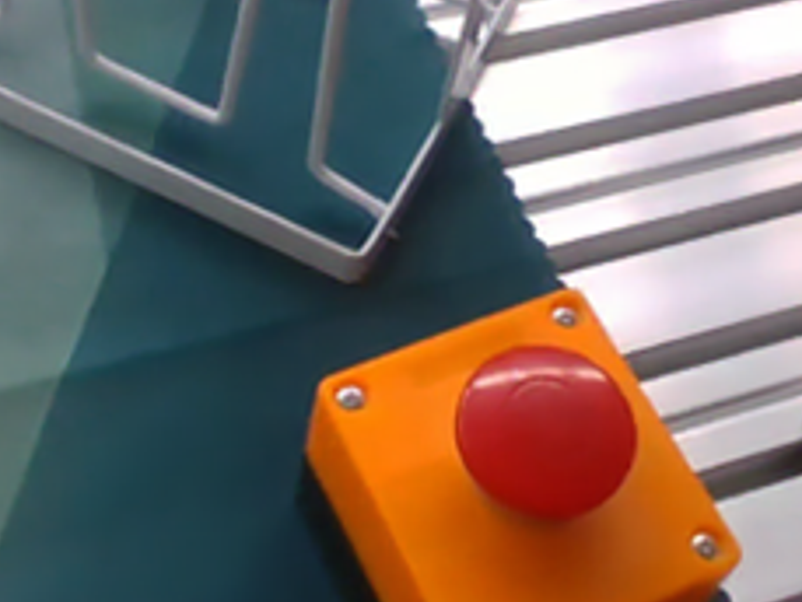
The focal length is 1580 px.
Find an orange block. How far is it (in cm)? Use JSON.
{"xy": [527, 512], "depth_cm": 33.2}
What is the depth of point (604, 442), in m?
0.34
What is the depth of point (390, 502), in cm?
34.8
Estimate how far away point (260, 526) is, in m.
0.41
